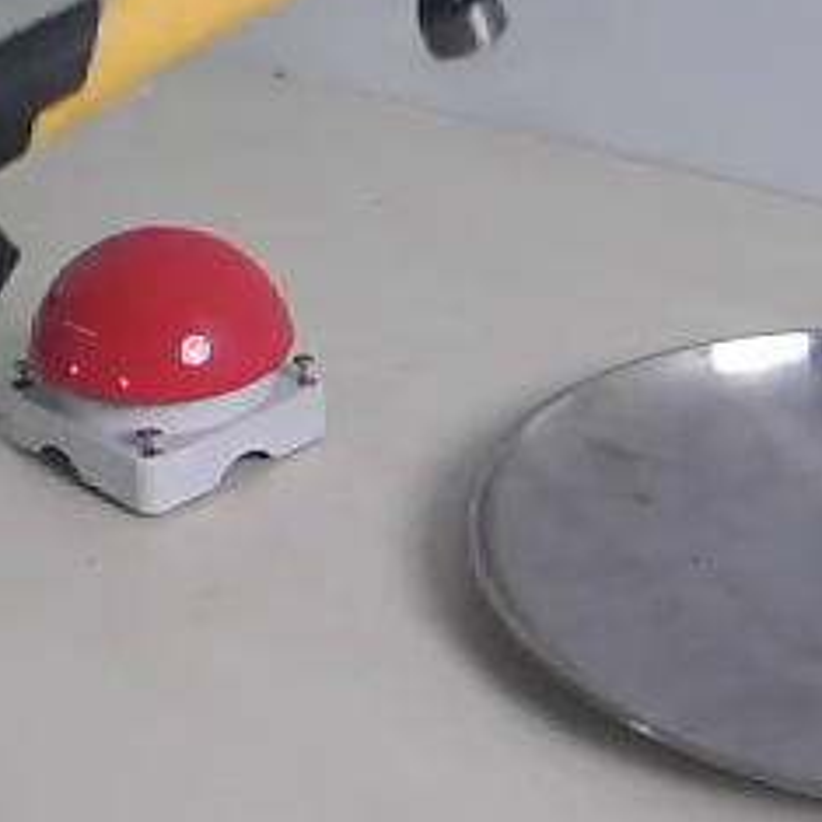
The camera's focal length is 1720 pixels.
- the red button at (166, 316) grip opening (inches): 3.3
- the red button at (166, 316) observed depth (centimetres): 56.1
